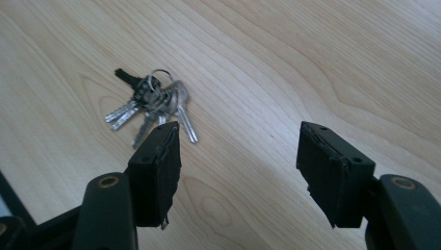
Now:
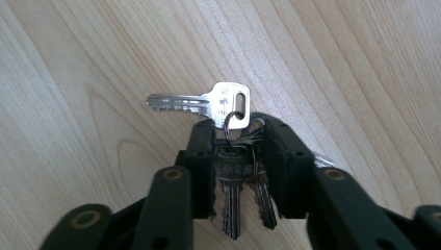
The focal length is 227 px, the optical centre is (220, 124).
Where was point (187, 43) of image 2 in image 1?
[130, 37]
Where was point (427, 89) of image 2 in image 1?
[281, 14]
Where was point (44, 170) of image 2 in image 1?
[60, 126]
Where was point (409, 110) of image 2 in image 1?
[273, 29]
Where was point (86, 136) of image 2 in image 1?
[82, 101]
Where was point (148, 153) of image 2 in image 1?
[116, 100]
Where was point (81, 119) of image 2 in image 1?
[78, 92]
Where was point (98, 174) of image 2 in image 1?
[89, 120]
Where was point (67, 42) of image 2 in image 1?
[69, 57]
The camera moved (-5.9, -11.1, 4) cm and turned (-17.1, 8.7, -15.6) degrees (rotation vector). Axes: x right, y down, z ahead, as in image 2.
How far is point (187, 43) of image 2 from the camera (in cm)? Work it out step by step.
Match in image 1: (130, 37)
Lens distortion: small
Corrected for the turn = (130, 37) rotated by (17.1, -8.7, 15.6) degrees = (109, -100)
Parallax in y = -100 - 43 = -143 px
Pixels from centre = -100 - 124 = -224 px
Depth = (focal length * move down - pixels from centre * move ahead) / parallax = (227 * (-11.1) - (-224) * 4) / (-143) = (-2519.7 - (-896)) / (-143) = -1623.7 / (-143) = 11.4 cm
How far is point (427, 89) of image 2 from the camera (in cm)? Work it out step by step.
Match in image 1: (281, 14)
Lens distortion: small
Corrected for the turn = (281, 14) rotated by (17.1, -8.7, 15.6) degrees = (295, -57)
Parallax in y = -57 - 89 = -146 px
Pixels from centre = -57 - 124 = -181 px
Depth = (focal length * move down - pixels from centre * move ahead) / parallax = (227 * (-11.1) - (-181) * 4) / (-146) = (-2519.7 - (-724)) / (-146) = -1795.7 / (-146) = 12.3 cm
